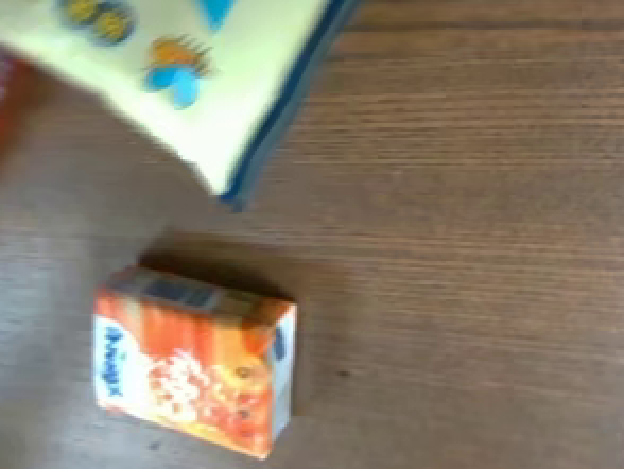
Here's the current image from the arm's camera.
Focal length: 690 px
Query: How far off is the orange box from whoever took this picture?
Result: 0.242 meters
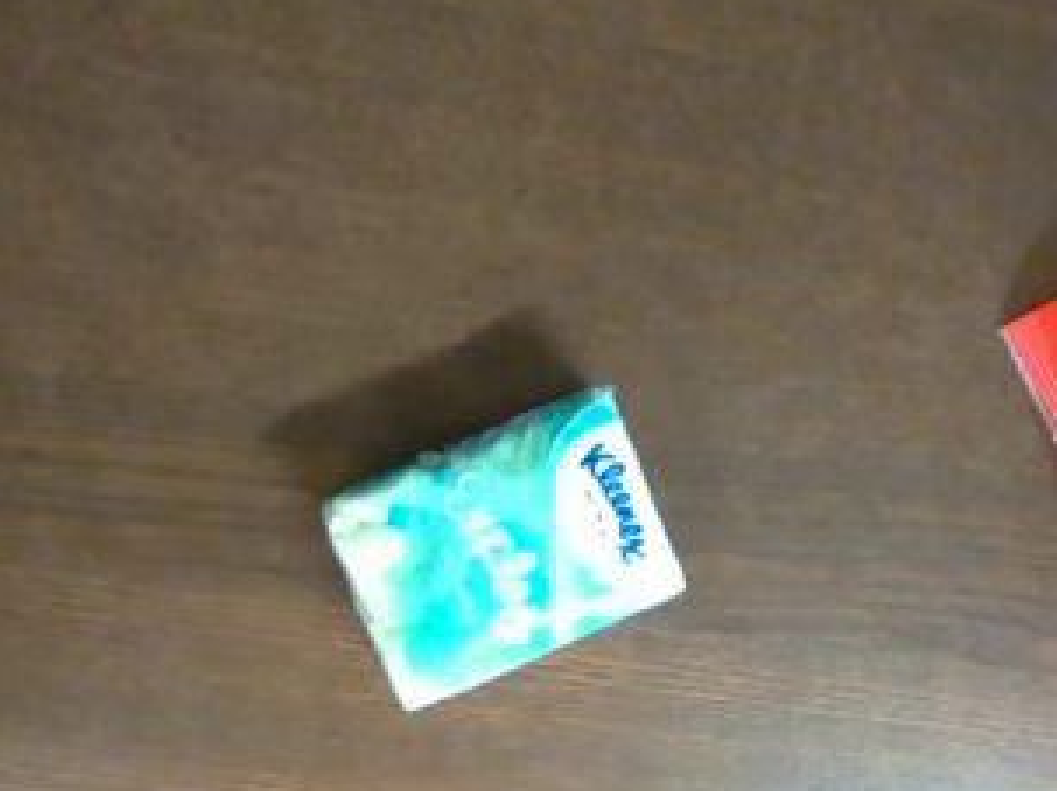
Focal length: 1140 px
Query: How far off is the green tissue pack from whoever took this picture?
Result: 0.264 meters
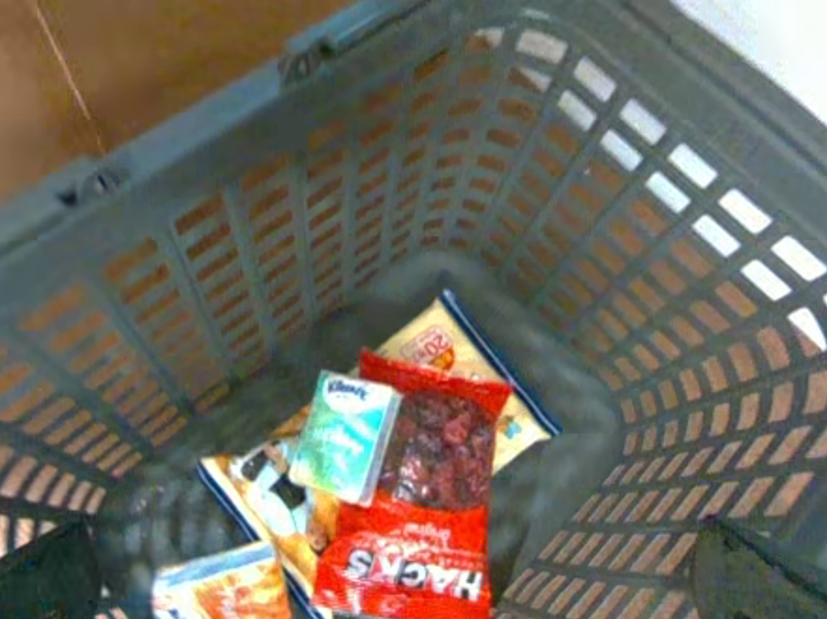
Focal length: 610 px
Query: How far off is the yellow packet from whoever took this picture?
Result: 0.448 meters
